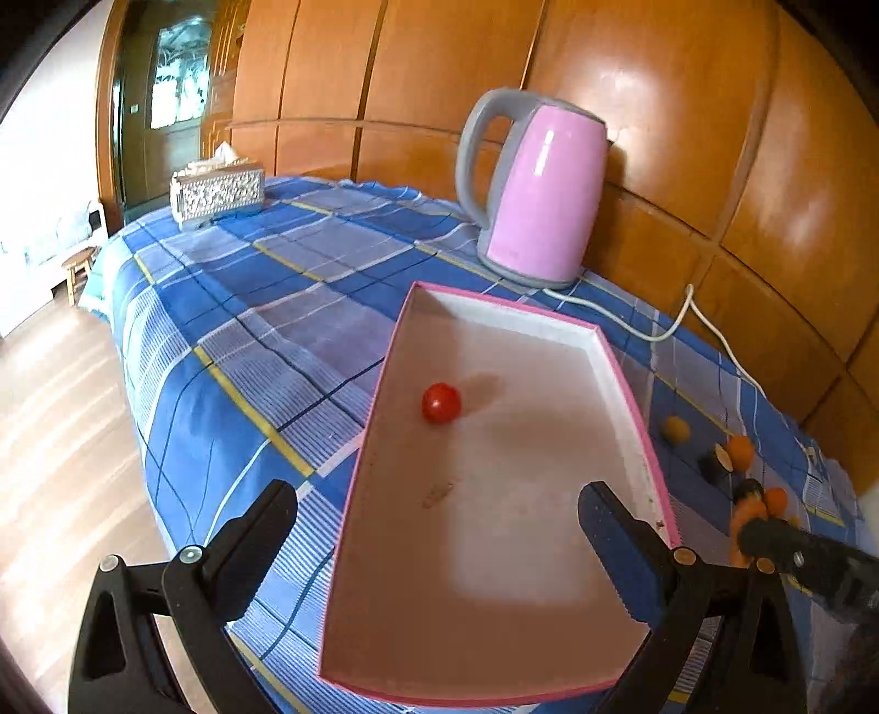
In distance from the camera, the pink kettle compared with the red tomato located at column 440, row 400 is farther.
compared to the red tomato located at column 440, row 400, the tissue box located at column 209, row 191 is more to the left in this shot.
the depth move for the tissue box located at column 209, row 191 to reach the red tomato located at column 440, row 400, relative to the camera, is closer
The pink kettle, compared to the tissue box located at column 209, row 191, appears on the right side in the image.
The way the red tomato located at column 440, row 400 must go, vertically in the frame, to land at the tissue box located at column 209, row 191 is up.
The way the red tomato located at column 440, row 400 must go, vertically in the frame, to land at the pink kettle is up.
